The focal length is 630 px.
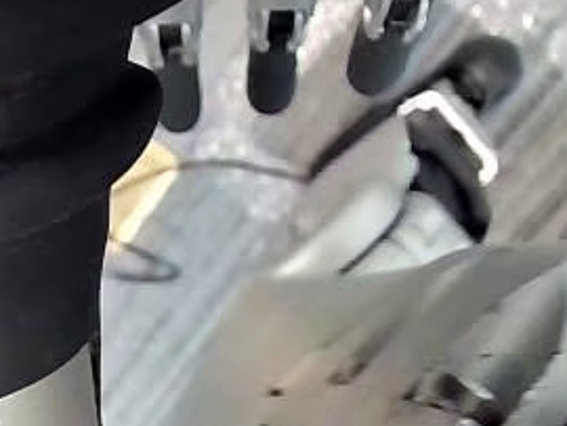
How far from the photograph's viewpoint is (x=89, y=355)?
0.273 ft

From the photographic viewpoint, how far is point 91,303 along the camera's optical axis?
0.257 ft

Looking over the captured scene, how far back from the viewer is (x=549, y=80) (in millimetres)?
622

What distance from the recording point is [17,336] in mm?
68

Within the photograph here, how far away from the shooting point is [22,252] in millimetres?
62

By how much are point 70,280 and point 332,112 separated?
56.4 centimetres

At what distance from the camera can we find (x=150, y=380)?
708mm

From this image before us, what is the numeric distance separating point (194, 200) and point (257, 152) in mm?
83

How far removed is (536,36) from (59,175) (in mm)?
634

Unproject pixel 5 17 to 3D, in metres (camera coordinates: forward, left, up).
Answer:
(0.045, 0.021, 0.015)

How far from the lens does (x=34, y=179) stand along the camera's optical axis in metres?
0.055

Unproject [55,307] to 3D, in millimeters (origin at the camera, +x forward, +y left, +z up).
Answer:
(70, 26, -11)

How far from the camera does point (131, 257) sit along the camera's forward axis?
2.220 ft

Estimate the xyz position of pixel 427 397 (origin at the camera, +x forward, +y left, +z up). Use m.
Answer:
(0.175, -0.037, -0.048)

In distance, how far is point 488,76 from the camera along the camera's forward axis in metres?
0.625
